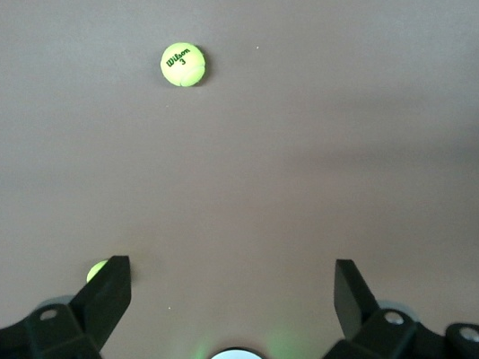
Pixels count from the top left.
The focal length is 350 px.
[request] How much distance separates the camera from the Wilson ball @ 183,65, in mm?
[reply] 523 mm
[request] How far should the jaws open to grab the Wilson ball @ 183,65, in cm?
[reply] 6.6 cm
